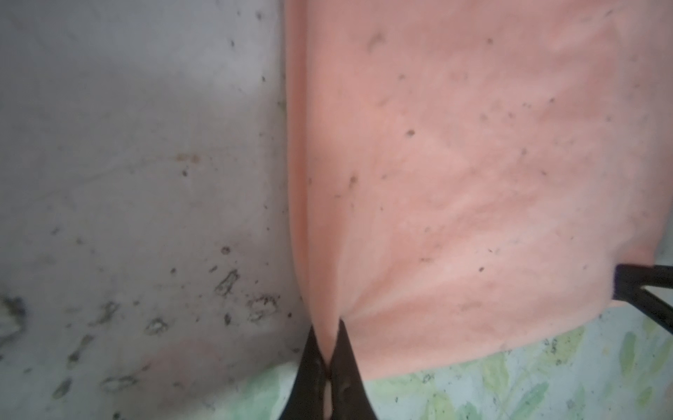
Between pixel (x=566, y=308) and pixel (x=109, y=129), which is at greater depth?

Between pixel (x=566, y=308) and pixel (x=109, y=129), the more distant from the lens is pixel (x=566, y=308).

How far does the camera sit from pixel (x=212, y=137), in meters?

The z-distance from the camera to pixel (x=212, y=137) is 0.075 meters.

Report the point-to-point distance between pixel (x=566, y=308) and pixel (x=229, y=121). [meters]

Pixel (x=566, y=308) and pixel (x=229, y=121) are 0.226 meters apart.

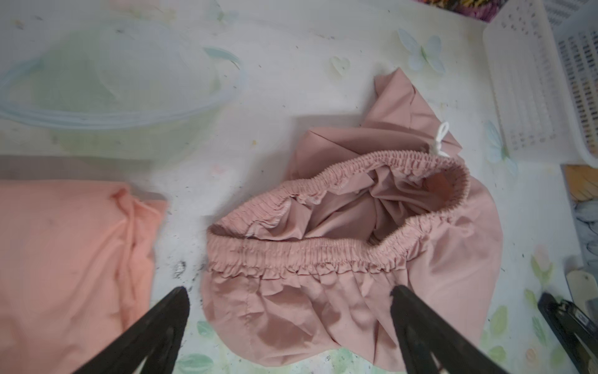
Between pixel (x=244, y=313) and pixel (x=415, y=359), which is at greater depth?

Between pixel (x=244, y=313) and pixel (x=415, y=359), the more distant from the lens is pixel (x=244, y=313).

How far does the camera sit from pixel (x=200, y=59), in meters?

The z-distance from the camera to pixel (x=200, y=59) is 0.290 meters.

Report the point-to-point distance between pixel (x=415, y=359) and pixel (x=415, y=120). [meters]

Pixel (x=415, y=359) and pixel (x=415, y=120) are 0.311 meters apart.

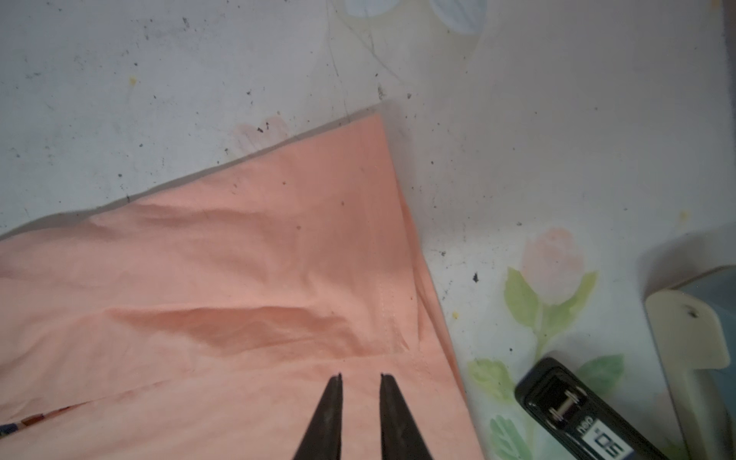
How far does the camera sit from pixel (x=370, y=86), in meters?

The z-distance from the camera to pixel (x=370, y=86) is 0.154 meters.

Report the point-to-point distance between pixel (x=668, y=332) and pixel (x=625, y=109). [meters]

Pixel (x=668, y=332) and pixel (x=625, y=109) are 0.128 meters apart.

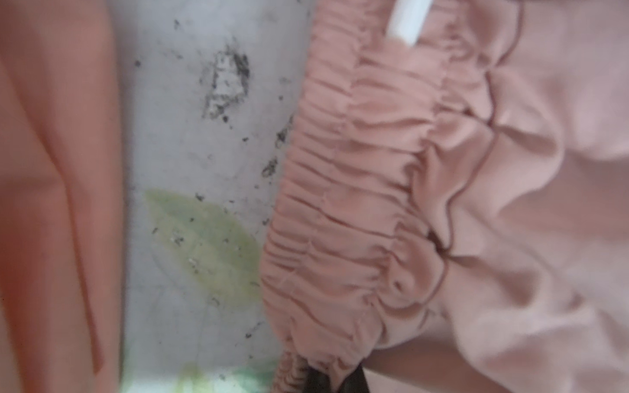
How far does the camera sit from pixel (x=46, y=156), in meters?

The z-distance from the camera to pixel (x=46, y=156) is 0.076 meters.

Report the point-to-point distance between pixel (x=250, y=347) and pixel (x=83, y=91). [meters]

Pixel (x=250, y=347) and pixel (x=83, y=91) are 0.082 meters apart.

